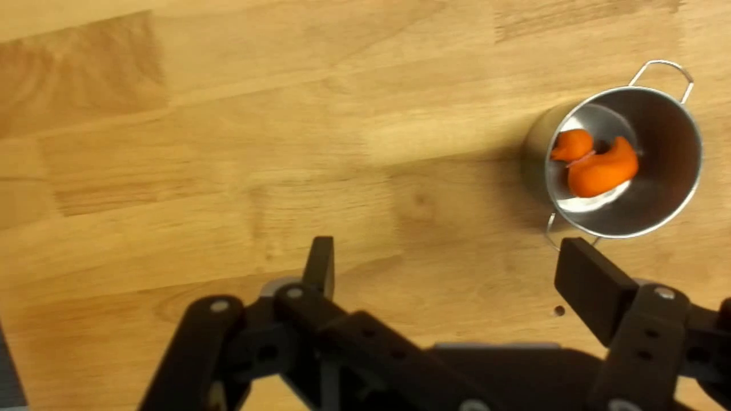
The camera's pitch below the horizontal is 78°.
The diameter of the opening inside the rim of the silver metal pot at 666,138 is 92 mm.
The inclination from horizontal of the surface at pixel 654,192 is 86°.
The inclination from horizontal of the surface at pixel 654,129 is 89°.
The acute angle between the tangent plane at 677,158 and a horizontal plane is 87°.
